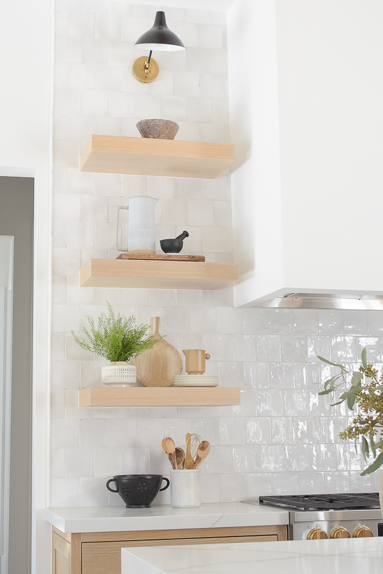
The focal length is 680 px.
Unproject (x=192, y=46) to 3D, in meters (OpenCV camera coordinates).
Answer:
(0.00, -1.23, 3.51)

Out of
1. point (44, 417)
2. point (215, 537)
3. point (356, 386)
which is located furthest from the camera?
point (44, 417)

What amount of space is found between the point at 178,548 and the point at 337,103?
2.09 metres

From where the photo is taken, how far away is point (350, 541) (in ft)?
5.48

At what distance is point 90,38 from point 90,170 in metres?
0.69

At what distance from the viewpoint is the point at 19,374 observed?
14.6 feet

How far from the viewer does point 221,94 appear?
3.51 metres

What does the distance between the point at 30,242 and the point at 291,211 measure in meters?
2.23

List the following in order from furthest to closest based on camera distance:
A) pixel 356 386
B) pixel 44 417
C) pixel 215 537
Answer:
pixel 44 417
pixel 215 537
pixel 356 386

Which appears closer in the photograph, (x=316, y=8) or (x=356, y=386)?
(x=356, y=386)

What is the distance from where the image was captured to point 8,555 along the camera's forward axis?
14.1ft

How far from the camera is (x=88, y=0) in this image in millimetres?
3374

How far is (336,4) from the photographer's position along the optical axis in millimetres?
3040

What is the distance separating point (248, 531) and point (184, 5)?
255 centimetres

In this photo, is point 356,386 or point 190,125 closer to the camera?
point 356,386

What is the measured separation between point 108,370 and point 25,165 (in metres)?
1.09

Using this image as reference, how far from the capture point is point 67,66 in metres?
3.31

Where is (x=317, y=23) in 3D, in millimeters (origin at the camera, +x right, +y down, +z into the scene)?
(553, -1156, 3006)

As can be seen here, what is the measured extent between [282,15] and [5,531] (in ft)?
13.2

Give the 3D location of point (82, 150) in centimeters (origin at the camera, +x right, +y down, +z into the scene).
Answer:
(-52, -65, 324)

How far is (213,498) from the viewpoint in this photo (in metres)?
3.11

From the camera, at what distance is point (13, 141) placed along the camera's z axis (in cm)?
326
